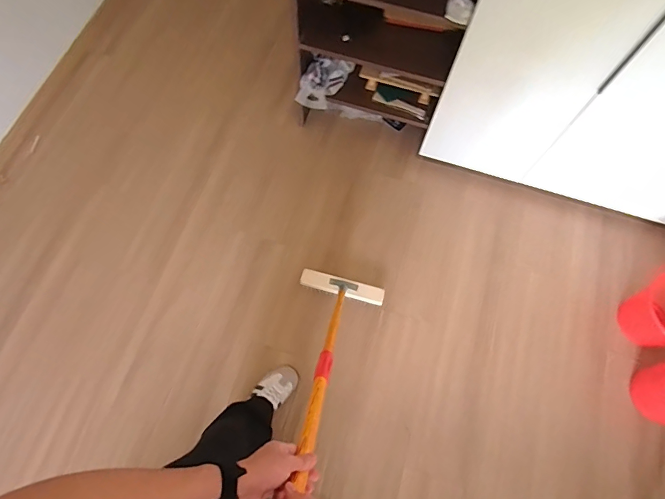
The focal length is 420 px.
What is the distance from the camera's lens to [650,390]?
1.24 meters

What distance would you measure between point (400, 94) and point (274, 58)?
59.6 centimetres

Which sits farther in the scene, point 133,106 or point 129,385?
point 133,106

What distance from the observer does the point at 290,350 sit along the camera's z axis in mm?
1390

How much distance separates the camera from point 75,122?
1.61 meters

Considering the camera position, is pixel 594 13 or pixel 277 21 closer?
pixel 594 13

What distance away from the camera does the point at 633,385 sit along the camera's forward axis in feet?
4.36

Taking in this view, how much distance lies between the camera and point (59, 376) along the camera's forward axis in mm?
1301

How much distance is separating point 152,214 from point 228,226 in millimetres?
280

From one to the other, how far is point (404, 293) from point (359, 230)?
0.941 feet

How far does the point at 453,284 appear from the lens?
57.70 inches

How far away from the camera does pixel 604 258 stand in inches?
57.28

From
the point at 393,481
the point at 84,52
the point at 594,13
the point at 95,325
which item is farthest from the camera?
the point at 84,52

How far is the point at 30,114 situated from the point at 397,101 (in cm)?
136.3

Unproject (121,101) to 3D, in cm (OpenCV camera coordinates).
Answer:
(-83.6, -58.5, 165.1)

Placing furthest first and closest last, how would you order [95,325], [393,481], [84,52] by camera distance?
[84,52] > [95,325] > [393,481]

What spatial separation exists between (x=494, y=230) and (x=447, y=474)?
0.83m

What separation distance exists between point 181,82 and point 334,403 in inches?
54.21

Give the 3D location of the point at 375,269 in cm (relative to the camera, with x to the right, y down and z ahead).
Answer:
(15.7, 7.1, 151.3)

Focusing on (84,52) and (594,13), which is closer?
(594,13)

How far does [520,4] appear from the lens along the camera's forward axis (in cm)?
98.8

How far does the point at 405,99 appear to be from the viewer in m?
1.47

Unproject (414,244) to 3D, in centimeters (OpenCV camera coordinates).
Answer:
(30.2, -1.7, 153.7)
